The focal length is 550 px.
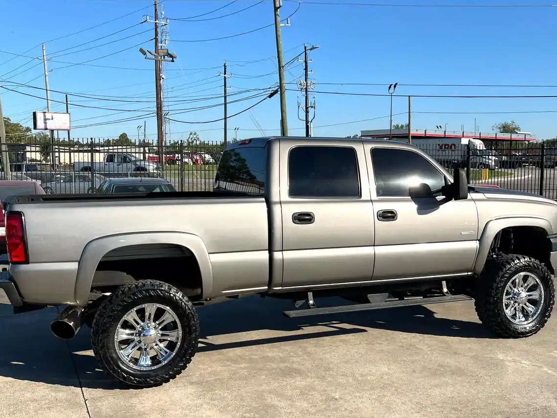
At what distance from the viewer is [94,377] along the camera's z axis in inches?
183

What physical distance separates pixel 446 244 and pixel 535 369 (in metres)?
1.32

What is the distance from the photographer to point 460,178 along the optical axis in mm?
5076

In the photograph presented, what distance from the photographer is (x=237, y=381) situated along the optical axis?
458cm

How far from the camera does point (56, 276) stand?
163 inches

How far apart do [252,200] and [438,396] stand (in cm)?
213

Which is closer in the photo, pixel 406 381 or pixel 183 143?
pixel 406 381

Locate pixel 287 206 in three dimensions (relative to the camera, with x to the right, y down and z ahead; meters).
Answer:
(0.07, -0.02, 4.80)

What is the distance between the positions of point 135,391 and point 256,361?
1.14 metres

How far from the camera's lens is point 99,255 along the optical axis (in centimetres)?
423

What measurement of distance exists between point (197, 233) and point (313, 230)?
40.4 inches

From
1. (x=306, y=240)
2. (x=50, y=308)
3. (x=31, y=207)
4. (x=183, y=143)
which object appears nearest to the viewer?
(x=31, y=207)

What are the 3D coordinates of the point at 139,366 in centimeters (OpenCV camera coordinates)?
(-111, 126, 443)

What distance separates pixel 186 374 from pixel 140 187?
648cm

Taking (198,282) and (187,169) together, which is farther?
(187,169)

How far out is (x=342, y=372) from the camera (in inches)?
187

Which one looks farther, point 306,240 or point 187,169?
point 187,169

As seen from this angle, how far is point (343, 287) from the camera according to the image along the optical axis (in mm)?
5174

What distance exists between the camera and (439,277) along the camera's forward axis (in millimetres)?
5466

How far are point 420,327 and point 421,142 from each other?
59.9 metres

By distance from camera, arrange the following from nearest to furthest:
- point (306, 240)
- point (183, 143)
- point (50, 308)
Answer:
point (306, 240) < point (50, 308) < point (183, 143)

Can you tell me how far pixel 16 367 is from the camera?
4861 mm

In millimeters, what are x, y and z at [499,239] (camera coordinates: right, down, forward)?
(2407, 334, 6049)
